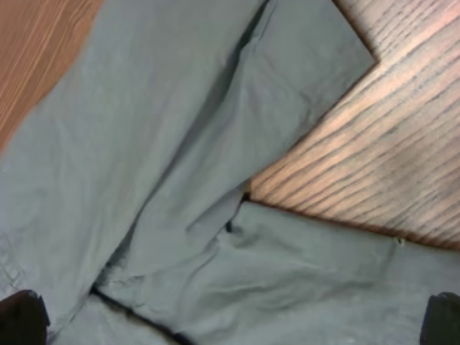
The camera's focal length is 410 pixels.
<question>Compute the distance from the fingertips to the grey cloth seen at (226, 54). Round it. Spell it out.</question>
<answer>twenty-two centimetres</answer>
